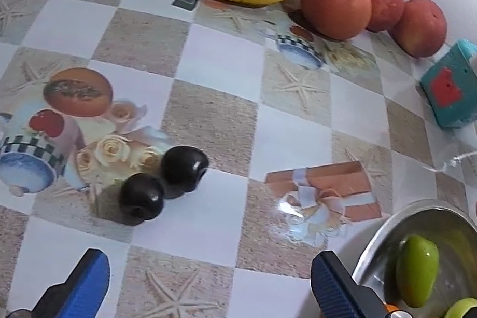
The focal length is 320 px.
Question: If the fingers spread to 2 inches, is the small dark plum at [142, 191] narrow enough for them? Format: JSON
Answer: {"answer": true}

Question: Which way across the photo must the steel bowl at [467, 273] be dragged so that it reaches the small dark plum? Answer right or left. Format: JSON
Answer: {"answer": "left"}

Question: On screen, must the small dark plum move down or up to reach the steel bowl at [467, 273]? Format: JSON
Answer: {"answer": "down"}

